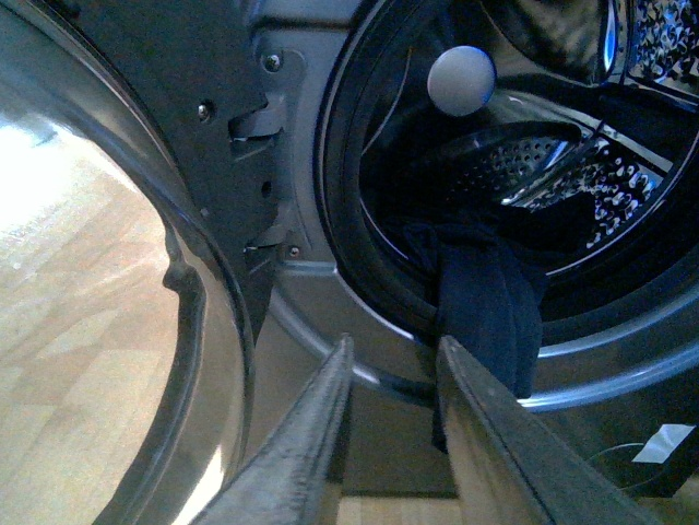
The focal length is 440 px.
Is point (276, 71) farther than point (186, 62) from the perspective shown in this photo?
Yes

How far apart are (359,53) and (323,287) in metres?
0.20

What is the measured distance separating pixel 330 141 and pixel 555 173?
1.922 ft

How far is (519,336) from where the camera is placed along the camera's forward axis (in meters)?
0.43

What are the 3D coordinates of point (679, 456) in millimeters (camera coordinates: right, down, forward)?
(415, 235, 542)

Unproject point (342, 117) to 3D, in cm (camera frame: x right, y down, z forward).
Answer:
(-0.5, -10.8, 31.0)

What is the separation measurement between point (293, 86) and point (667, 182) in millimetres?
380

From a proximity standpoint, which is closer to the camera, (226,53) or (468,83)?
(226,53)

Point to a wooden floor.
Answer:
(66, 306)

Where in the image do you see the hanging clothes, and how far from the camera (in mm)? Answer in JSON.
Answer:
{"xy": [485, 317], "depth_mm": 424}

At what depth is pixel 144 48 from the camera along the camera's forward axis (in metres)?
0.18

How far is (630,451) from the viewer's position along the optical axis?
0.54 meters

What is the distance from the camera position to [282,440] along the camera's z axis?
0.07 metres

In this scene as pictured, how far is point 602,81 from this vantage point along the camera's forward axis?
2.374ft

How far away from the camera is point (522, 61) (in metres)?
0.72

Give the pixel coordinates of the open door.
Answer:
(165, 273)

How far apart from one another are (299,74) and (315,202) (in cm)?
9.9

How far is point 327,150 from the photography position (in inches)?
12.80

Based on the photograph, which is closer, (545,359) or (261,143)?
(261,143)

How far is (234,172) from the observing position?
0.861 feet
